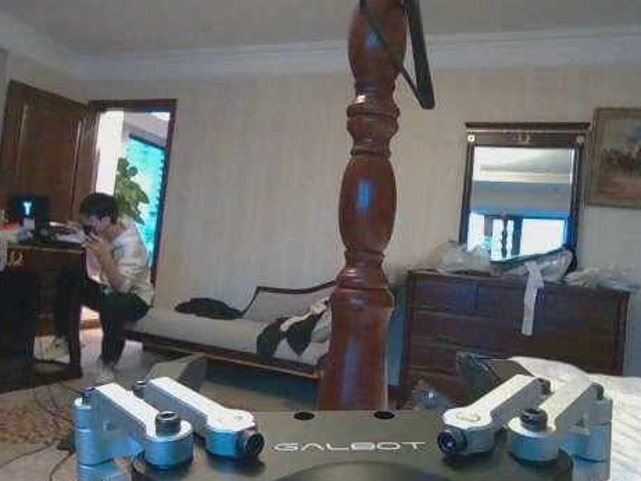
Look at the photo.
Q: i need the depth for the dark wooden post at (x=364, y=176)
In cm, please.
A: 75 cm
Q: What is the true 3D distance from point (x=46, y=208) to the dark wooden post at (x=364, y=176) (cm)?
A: 279 cm
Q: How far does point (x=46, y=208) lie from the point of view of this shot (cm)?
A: 303 cm
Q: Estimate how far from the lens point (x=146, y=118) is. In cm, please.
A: 474 cm
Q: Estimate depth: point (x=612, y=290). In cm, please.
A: 290 cm
